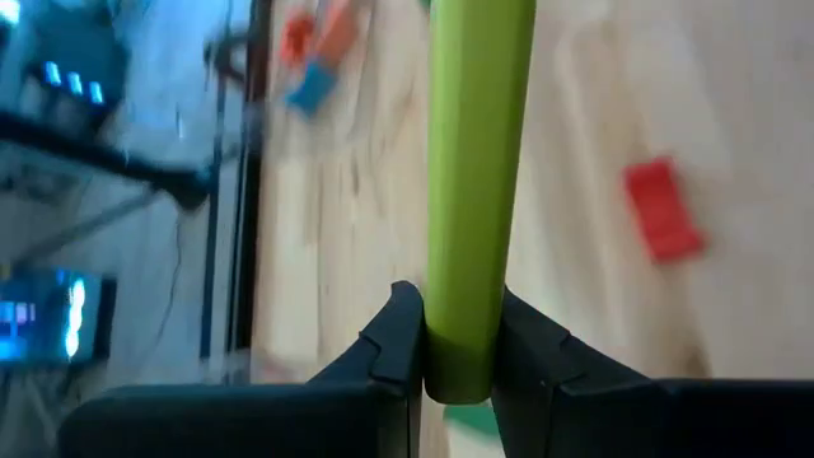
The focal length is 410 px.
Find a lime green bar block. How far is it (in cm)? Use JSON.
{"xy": [481, 27], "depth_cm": 5.6}
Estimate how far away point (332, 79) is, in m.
0.479
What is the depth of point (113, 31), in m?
3.089
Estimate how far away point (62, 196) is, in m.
2.774
